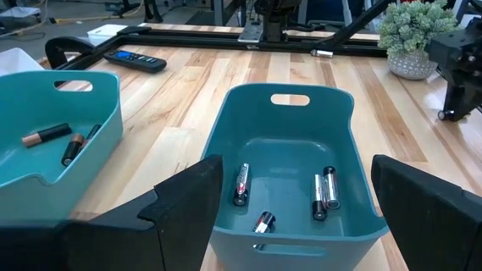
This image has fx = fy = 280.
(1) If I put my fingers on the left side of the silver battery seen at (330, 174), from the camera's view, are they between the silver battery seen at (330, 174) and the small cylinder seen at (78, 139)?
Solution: Yes
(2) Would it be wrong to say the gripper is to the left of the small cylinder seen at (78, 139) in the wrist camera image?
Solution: Yes
